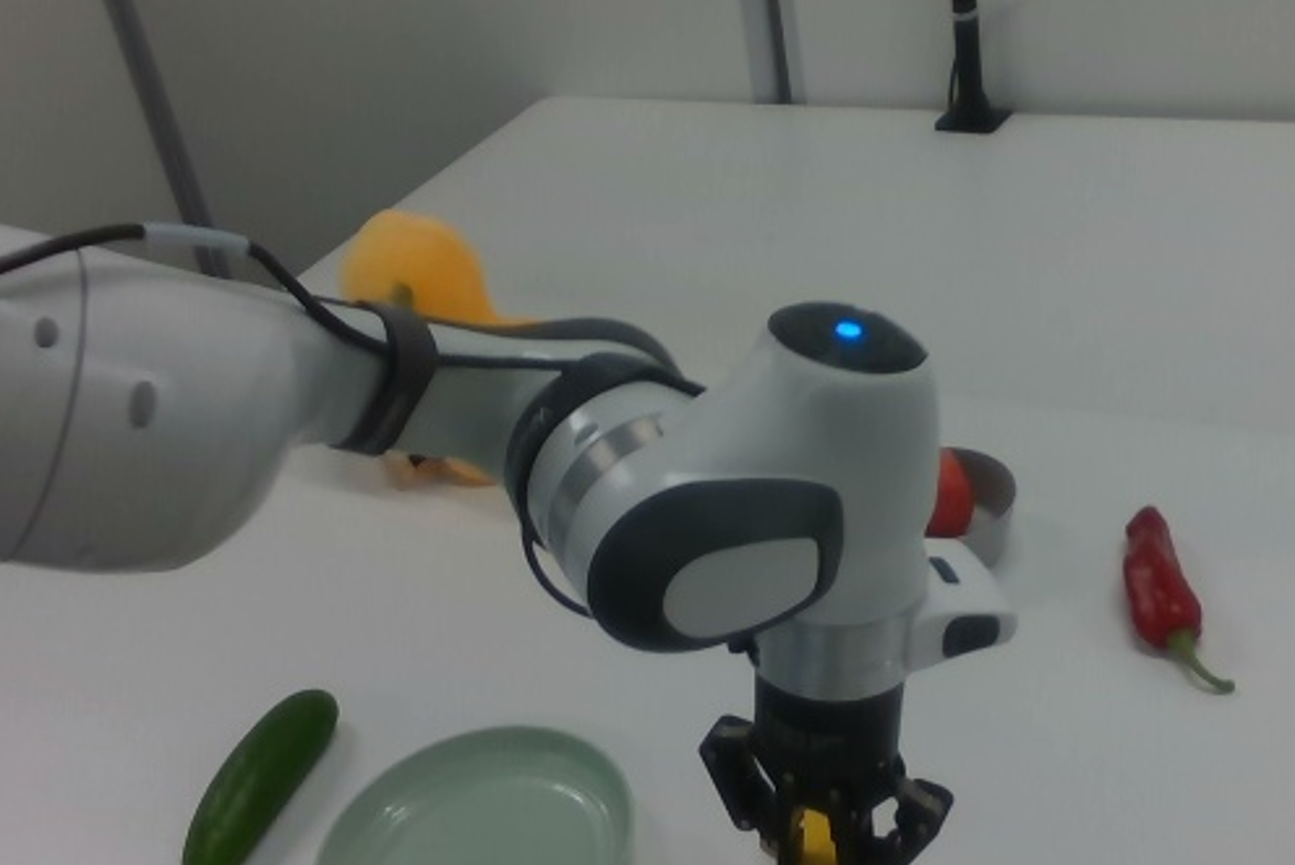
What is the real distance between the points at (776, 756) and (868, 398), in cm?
21.7
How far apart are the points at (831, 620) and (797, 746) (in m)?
0.086
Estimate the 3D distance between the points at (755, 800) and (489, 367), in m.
0.302
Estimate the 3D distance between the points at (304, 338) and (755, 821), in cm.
39.2
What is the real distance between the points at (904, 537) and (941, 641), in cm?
7.8
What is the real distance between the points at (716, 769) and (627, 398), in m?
0.253
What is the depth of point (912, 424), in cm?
66.6
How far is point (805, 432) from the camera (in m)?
0.649
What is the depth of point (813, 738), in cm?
75.9
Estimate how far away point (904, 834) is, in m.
0.801
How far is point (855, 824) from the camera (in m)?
0.826
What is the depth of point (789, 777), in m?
0.806
